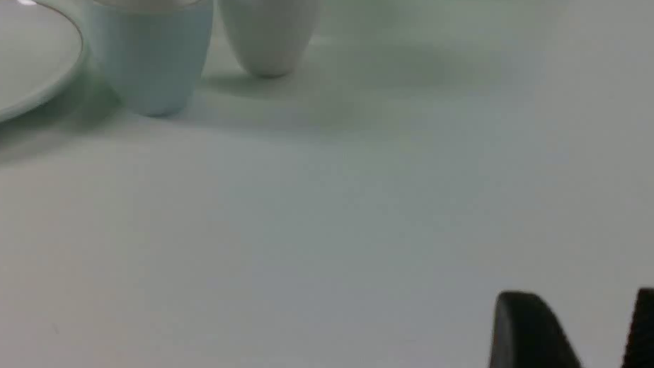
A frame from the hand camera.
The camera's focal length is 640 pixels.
Estimate how far pixel (555, 105) lies from pixel (8, 37) in the physical scene.
approximately 382 millimetres
Tell me which of pixel (493, 31) and pixel (555, 105) is more distant from the lens.
pixel (493, 31)
Which would the camera see as farther away: pixel (519, 360) or pixel (8, 37)?
pixel (8, 37)
What distance is pixel (383, 129) from the camera at?
approximately 414 millimetres
depth from camera for pixel (364, 52)
approximately 496 millimetres
How far does pixel (379, 146) lie from the point of view of this shot?
approximately 399 millimetres
Distance between pixel (519, 360) and pixel (364, 52) please
approximately 426 millimetres
How far is pixel (493, 31) located from pixel (383, 129)?
approximately 200 millimetres
